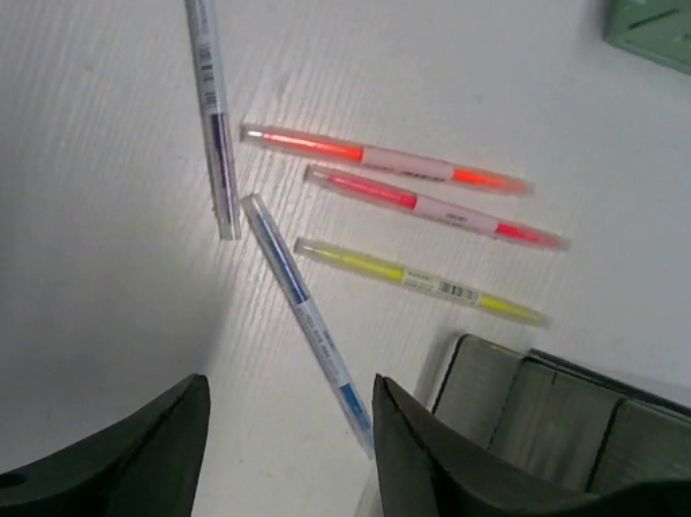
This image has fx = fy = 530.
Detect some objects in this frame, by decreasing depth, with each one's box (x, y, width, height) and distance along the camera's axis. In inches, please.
1. yellow highlighter: [295, 238, 253, 88], 10.1 in
2. pink highlighter: [306, 166, 262, 83], 9.7 in
3. blue pen: [241, 194, 133, 265], 9.4 in
4. orange highlighter: [241, 124, 292, 71], 9.1 in

